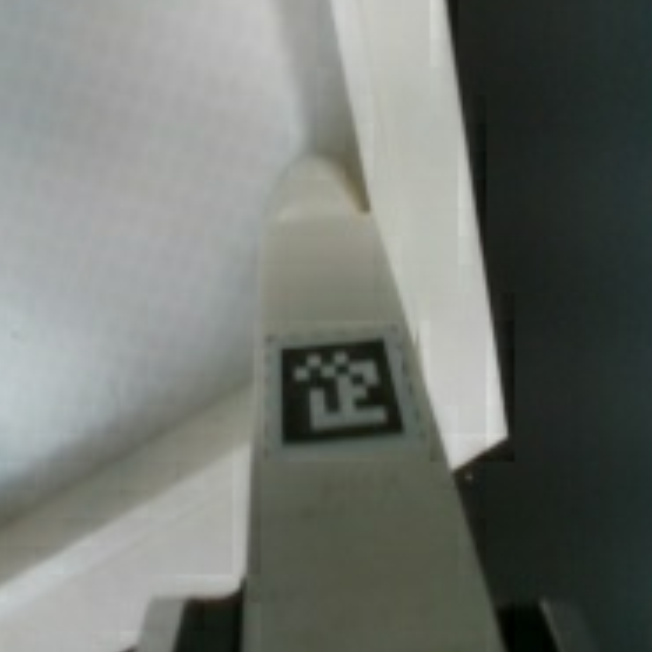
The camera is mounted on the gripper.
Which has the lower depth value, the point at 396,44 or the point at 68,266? The point at 396,44.
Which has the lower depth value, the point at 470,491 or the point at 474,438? The point at 474,438.
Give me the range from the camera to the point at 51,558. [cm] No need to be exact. 18 cm.
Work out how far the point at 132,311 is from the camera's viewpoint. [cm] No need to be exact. 19 cm.
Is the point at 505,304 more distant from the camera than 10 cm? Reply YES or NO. YES.
